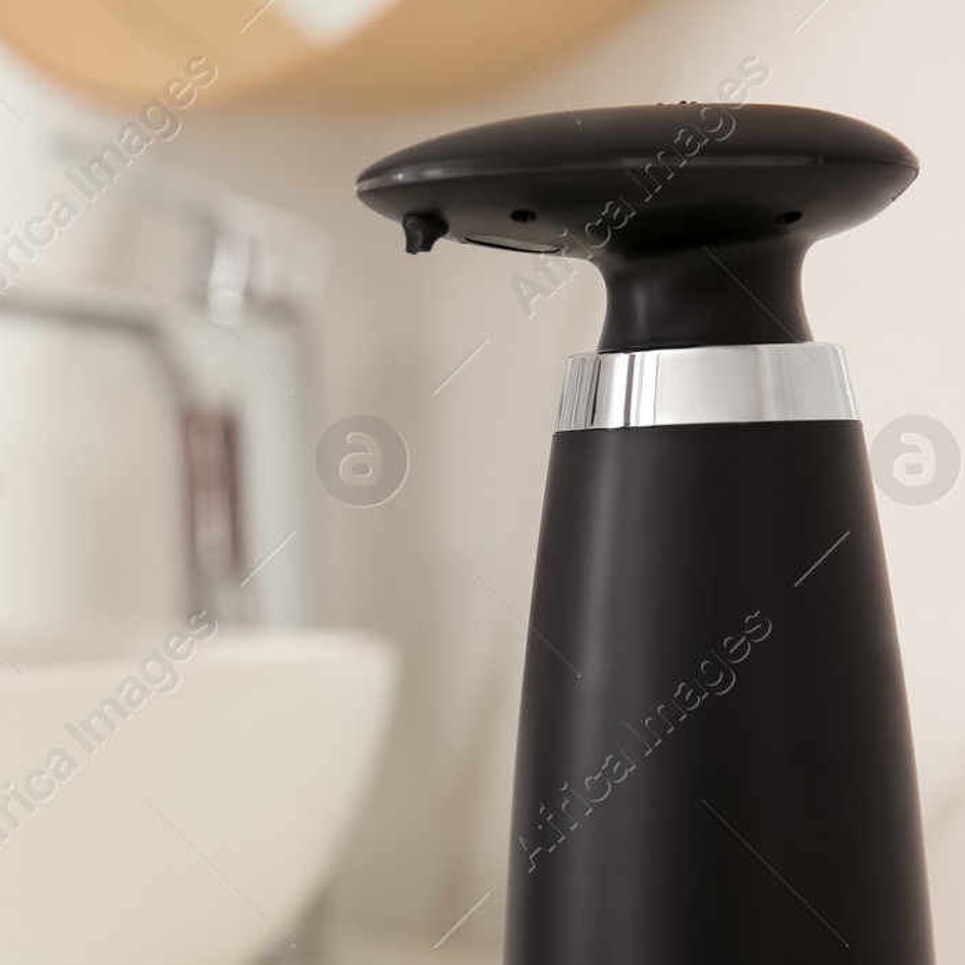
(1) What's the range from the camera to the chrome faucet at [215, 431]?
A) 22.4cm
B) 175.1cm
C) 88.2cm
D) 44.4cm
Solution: C)
